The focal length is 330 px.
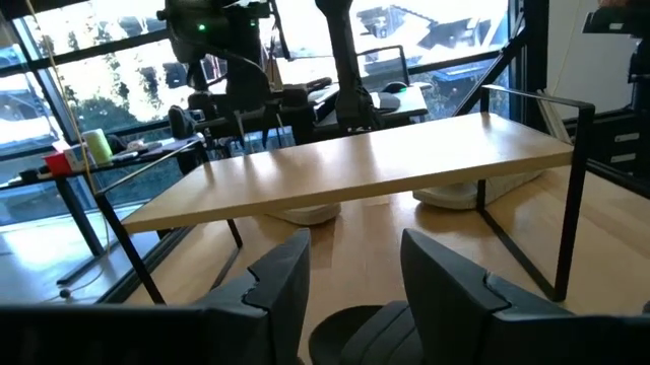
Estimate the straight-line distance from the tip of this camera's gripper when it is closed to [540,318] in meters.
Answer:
0.065

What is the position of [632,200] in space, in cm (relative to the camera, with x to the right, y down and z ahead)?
(40.9, 2.0, 43.8)

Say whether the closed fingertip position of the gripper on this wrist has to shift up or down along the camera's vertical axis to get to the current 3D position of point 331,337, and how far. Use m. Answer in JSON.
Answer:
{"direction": "down", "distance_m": 0.118}

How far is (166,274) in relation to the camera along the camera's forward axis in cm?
49.1

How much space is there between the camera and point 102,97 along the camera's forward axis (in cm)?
291.9

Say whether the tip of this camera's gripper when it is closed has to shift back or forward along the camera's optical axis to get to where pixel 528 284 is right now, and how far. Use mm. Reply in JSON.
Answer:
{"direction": "forward", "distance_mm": 212}

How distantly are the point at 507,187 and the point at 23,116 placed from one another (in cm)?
397.0

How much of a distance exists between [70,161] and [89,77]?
1.111 m

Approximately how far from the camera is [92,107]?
294.9 cm

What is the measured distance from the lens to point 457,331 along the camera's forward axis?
69 millimetres

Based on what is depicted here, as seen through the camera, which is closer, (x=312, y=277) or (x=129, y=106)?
(x=312, y=277)

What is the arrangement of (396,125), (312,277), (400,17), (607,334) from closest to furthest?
(607,334)
(312,277)
(396,125)
(400,17)

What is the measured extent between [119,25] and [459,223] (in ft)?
10.914

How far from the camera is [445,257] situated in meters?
0.082

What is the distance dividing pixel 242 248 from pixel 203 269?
2.66 inches

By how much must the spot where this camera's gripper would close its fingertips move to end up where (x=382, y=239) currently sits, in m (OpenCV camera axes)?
(0.067, 0.058, 0.359)

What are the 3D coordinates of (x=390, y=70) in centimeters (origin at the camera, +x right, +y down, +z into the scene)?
(47.2, -87.5, 248.6)

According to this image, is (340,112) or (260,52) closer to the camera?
(260,52)

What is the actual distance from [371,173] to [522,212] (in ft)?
0.951

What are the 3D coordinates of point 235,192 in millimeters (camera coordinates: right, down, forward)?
(-91, 6, 323)

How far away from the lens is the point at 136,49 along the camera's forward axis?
9.167 feet

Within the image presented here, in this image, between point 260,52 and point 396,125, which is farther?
point 396,125

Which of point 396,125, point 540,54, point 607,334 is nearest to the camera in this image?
point 607,334

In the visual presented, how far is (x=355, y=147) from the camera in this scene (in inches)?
15.24

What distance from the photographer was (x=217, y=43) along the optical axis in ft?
1.452

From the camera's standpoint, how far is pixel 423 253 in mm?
86

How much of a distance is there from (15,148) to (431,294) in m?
4.176
